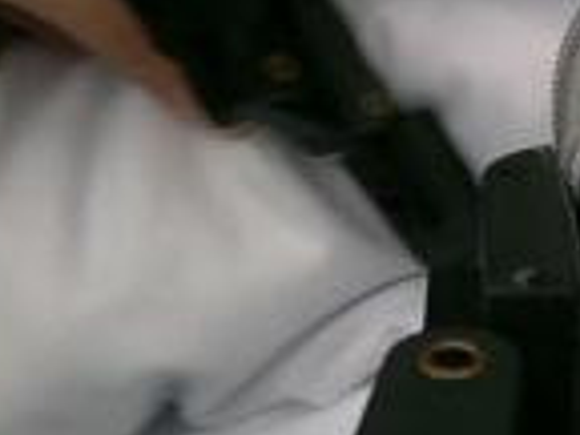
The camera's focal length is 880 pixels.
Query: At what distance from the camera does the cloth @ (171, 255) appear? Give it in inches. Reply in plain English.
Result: Relative to the camera, the cloth @ (171, 255) sits at a depth of 7.8 inches.
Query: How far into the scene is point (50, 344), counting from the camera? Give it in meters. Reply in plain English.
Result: The camera sees point (50, 344) at a depth of 0.203 meters.
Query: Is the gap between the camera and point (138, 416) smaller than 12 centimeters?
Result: no
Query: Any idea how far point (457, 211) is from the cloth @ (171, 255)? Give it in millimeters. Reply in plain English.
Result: A string stretched from point (457, 211) to the cloth @ (171, 255) would measure 64 millimeters.
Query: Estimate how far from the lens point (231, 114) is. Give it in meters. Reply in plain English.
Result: The estimated depth of point (231, 114) from the camera is 0.174 meters.
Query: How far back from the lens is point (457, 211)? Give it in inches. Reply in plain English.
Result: The distance from the camera to point (457, 211) is 6.8 inches.
